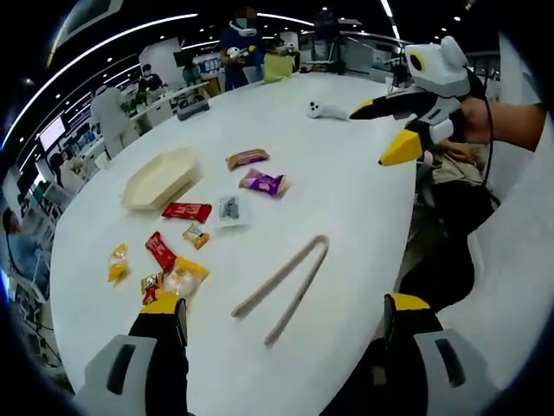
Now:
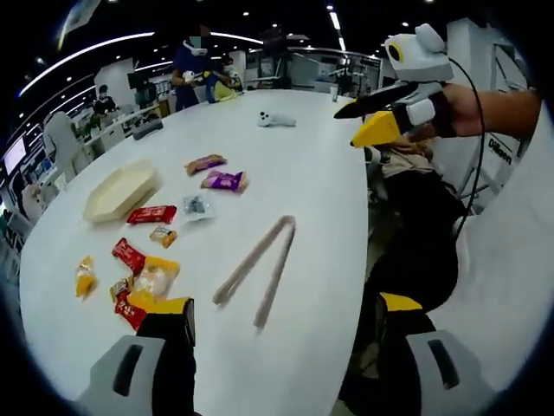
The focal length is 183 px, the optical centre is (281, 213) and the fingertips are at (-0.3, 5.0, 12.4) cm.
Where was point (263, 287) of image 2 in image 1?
[283, 307]
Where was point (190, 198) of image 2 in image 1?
[226, 198]
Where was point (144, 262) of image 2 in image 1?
[175, 262]
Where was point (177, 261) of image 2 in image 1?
[206, 266]
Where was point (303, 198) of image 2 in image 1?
[342, 214]
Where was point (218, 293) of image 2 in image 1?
[238, 309]
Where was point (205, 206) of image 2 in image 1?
[240, 211]
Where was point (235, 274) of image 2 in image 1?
[257, 293]
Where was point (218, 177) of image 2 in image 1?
[257, 178]
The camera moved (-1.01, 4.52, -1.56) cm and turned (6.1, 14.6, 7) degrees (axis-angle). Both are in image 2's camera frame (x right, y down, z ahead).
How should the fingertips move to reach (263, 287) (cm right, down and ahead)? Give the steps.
Match in image 1: (283, 307)
Lens distortion: too large to triangulate
Estimated depth ≈ 18.0 cm
Right of the camera ≈ -1.9 cm
Down from the camera ≈ 7.7 cm
From the fingertips = (right, down, depth) − fingertips = (-1.9, 7.7, 18.0) − (-0.3, 5.0, 12.4) = (-1.6, 2.7, 5.6) cm
Between the fingers? no
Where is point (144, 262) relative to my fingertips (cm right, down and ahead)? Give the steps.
Match in image 1: (175, 262)
Lens distortion: significant, but it mostly cancels in the depth
Without the rotation = (175, 262) rotated by (-6.1, -14.6, -7) degrees = (104, 317)
Disparity in y = 317 − 262 = 55 px
Pixels from centre = 317 − 213 = 104 px
Depth = (focal length × move down − pixels from centre × move ahead) / disparity = (183 × 4.52 − 104 × (-1.56)) / 55 = (827.16 − (-162.24)) / 55 = 989.4 / 55 = 18.0 cm
Right of the camera ≈ -17.5 cm
Down from the camera ≈ 6.2 cm
From the fingertips = (right, down, depth) − fingertips = (-17.5, 6.2, 18.0) − (-0.3, 5.0, 12.4) = (-17.2, 1.2, 5.6) cm
Between the fingers? no
